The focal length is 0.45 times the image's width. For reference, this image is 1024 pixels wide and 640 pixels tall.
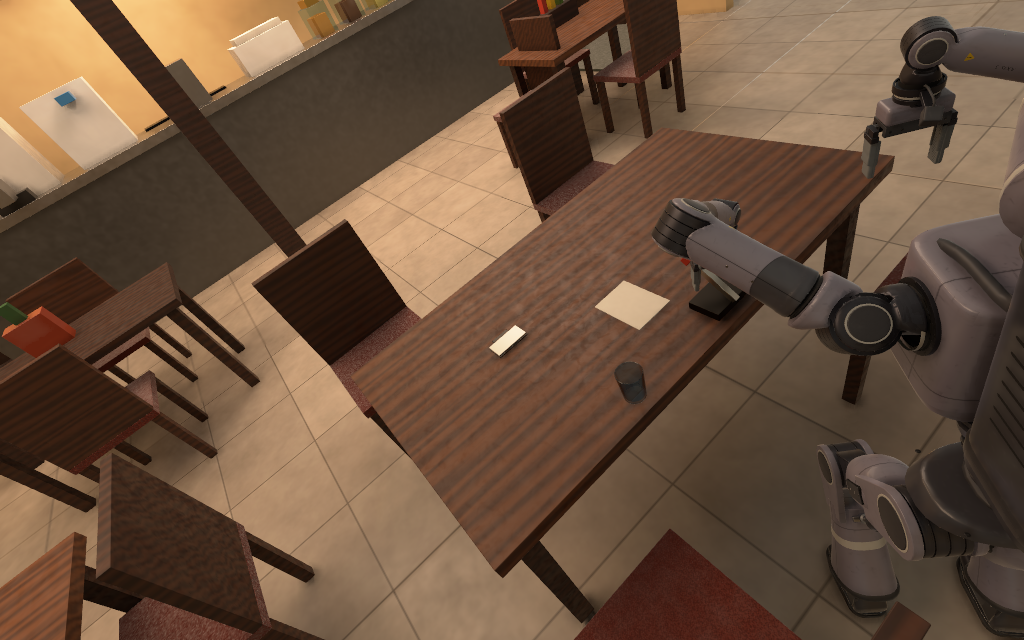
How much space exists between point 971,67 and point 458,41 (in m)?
4.992

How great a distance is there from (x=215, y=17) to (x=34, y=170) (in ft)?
7.420

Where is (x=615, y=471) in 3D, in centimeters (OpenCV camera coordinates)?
(39.6, 58.0, 181.2)

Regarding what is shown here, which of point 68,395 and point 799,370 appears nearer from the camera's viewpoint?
point 799,370

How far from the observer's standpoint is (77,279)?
303.8 cm

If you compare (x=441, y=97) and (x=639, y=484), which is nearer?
(x=639, y=484)

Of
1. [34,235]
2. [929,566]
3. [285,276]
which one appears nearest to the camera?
[929,566]

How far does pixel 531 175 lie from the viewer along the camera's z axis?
2395 mm

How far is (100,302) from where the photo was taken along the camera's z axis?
10.351ft

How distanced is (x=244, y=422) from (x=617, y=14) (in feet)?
11.950

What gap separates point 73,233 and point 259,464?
9.114 ft

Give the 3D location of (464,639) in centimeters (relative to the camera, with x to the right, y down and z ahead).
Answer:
(-15.9, 107.3, 158.9)

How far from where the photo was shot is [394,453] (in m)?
2.250

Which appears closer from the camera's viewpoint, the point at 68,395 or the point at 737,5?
the point at 68,395

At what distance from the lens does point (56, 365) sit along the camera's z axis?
6.867 feet

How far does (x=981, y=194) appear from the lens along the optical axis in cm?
211.3

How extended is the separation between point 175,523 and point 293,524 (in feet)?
2.817

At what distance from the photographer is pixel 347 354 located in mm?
2154

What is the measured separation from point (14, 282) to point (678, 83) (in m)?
5.185

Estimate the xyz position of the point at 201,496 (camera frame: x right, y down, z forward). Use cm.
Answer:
(-164.0, 93.2, 250.1)

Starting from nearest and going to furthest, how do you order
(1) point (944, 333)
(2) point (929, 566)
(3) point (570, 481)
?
(1) point (944, 333), (3) point (570, 481), (2) point (929, 566)

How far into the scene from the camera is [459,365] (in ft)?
4.677

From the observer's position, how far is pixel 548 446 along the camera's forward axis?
3.702 ft
